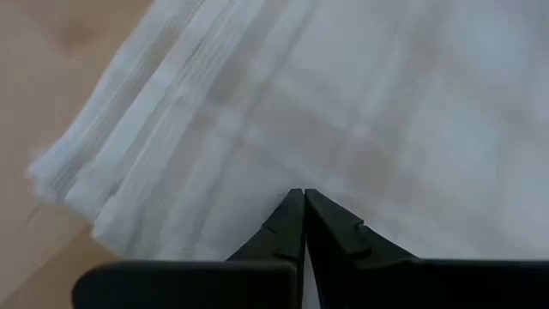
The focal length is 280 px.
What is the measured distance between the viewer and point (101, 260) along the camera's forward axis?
0.101 m

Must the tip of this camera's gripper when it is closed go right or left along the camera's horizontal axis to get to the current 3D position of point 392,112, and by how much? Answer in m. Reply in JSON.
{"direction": "right", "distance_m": 0.042}

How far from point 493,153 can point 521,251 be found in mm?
47

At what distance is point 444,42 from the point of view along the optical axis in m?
0.136

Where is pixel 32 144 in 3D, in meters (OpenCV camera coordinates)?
(-0.086, -0.005, 0.096)

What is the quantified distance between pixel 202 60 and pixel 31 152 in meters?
0.069

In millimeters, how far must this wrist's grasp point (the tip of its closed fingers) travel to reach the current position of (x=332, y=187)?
16

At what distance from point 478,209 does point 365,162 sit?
0.195 ft

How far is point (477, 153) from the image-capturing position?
13.1 cm

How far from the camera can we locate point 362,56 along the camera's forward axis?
0.126 m

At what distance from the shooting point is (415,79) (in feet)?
0.426

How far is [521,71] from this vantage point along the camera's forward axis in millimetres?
141

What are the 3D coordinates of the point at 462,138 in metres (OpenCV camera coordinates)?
(0.088, -0.009, 0.131)

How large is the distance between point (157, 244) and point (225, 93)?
0.210 ft

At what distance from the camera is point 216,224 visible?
10.7 centimetres

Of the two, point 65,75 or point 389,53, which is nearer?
point 65,75

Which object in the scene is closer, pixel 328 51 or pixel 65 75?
pixel 65 75

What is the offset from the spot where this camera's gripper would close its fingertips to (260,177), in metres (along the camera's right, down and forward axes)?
(-0.017, -0.011, 0.002)

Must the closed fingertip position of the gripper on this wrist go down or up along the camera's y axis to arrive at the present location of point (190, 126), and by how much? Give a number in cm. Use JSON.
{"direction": "up", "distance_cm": 3.1}

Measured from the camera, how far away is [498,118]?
0.136 m

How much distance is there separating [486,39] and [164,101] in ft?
0.522

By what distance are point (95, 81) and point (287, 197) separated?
8.5 centimetres

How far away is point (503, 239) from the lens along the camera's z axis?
12.8 cm

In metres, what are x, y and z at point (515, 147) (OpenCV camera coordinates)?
(0.117, -0.005, 0.135)

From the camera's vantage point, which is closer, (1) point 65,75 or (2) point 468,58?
(1) point 65,75
